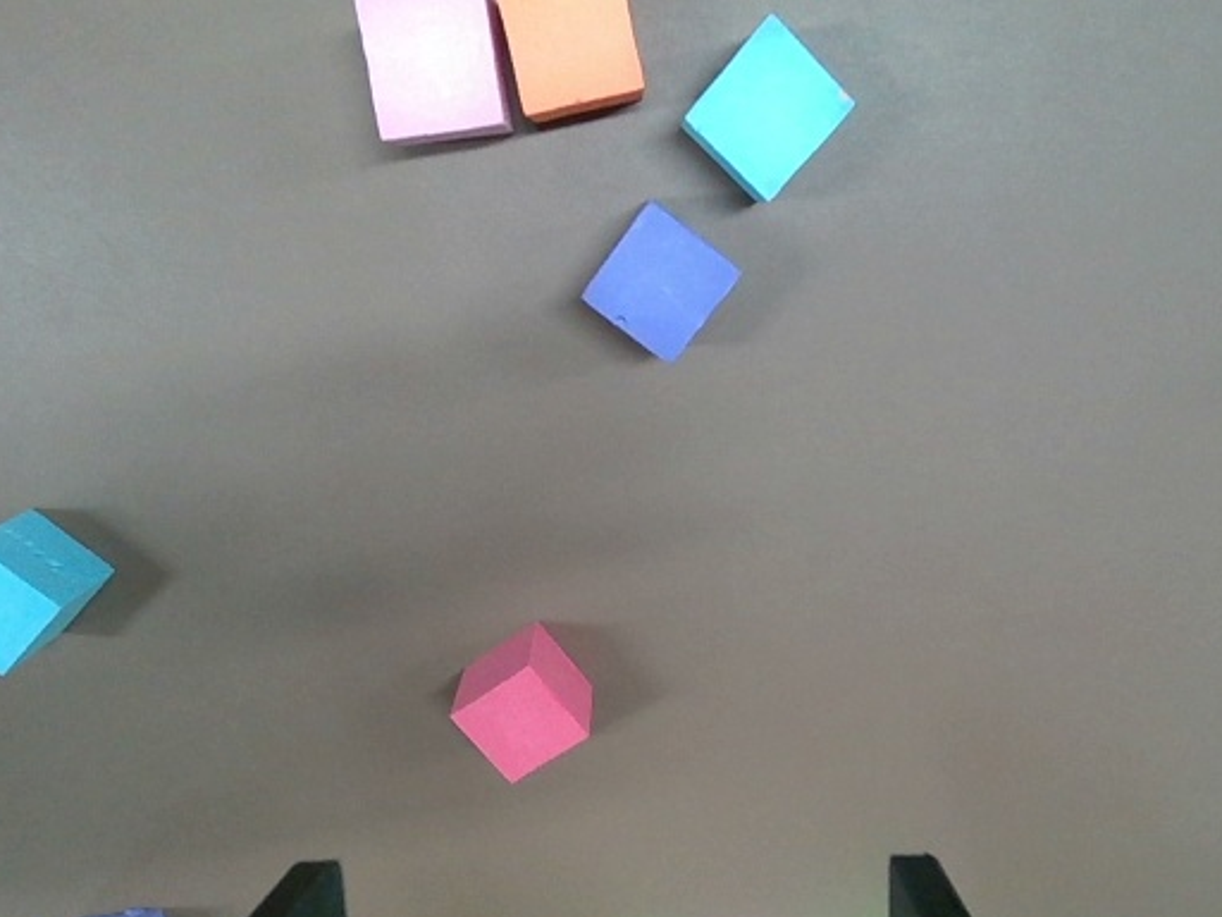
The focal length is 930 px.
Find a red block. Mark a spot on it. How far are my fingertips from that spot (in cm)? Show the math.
Where the fingertips would meet: pixel (620, 872), depth ≈ 16.4 cm
Red block: pixel (521, 703), depth ≈ 54.4 cm
Ahead = object depth - fingertip depth = 54.4 - 16.4 = 38.0 cm
Right of the fingertips ≈ -8.3 cm
Down from the fingertips ≈ 3.9 cm
Distance = sqrt(ahead^2 + right^2 + down^2) = sqrt(38.0^2 + (-8.3)^2 + 3.9^2) = 39.1 cm
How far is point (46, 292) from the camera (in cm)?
51.4
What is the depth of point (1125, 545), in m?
0.587
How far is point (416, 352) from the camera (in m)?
0.532
